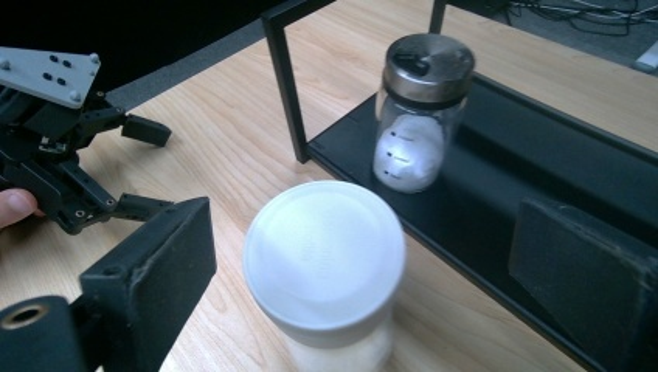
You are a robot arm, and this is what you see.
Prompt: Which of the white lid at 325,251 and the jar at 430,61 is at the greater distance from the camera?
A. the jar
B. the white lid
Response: A

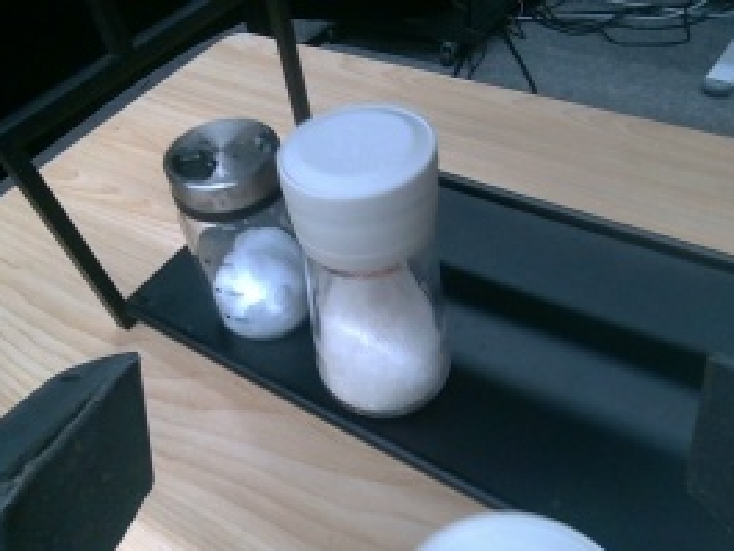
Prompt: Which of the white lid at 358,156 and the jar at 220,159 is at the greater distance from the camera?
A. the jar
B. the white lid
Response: A

